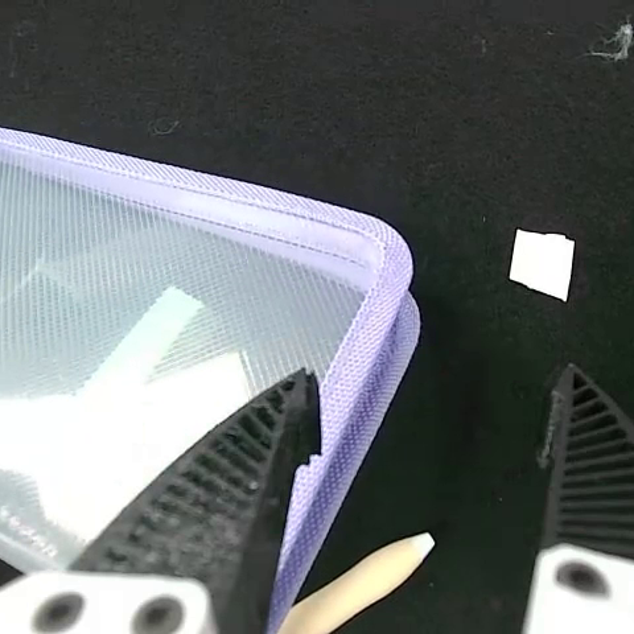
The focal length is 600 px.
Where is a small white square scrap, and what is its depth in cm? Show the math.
Pixel: (540, 264)
Edges: (511, 259), (571, 269)
Size in the image = sqrt((571 - 511)**2 + (269 - 259)**2) = 61 px
Real size ~ 2.0 cm
Distance from the camera = focal length * real size / size in the image = 600 * 2.0 / 61 = 19.7 cm
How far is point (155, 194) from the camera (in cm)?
21.2
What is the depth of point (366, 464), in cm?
18.2
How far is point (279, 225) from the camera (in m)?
0.20
